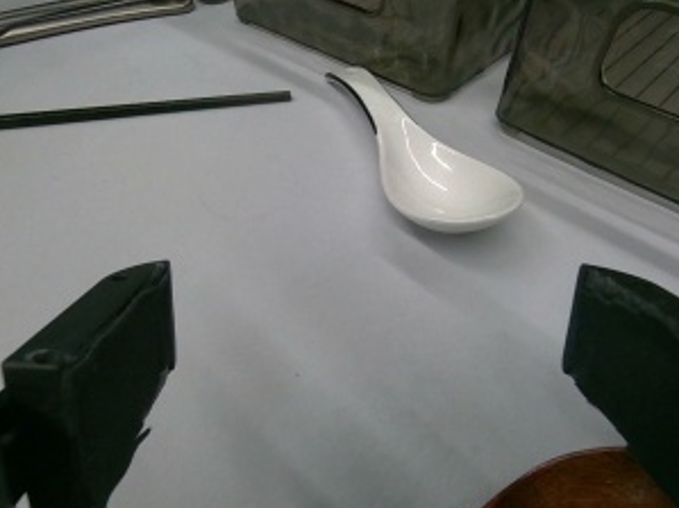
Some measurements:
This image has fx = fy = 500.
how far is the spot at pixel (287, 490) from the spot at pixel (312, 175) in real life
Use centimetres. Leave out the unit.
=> 11.8
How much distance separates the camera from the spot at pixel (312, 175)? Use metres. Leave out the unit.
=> 0.197
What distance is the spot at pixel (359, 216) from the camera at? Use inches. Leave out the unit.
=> 7.1
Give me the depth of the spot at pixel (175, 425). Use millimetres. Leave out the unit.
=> 130
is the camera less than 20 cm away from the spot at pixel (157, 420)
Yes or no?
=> Yes.
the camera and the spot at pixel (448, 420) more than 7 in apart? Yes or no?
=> No.
